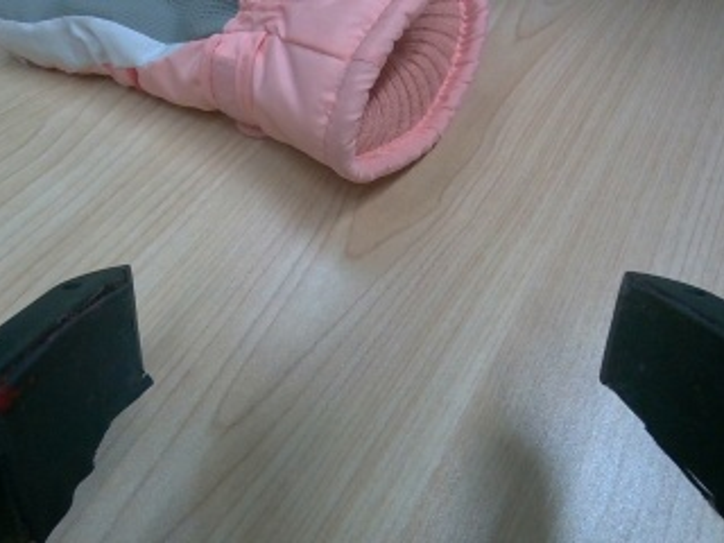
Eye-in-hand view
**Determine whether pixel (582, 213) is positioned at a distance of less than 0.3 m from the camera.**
yep

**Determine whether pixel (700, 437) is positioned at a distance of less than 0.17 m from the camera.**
yep

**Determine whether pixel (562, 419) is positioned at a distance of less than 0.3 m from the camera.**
yep

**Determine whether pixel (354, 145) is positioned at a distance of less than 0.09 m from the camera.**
nope

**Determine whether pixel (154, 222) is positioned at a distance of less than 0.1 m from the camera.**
nope

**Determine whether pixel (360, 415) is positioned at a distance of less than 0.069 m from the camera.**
nope

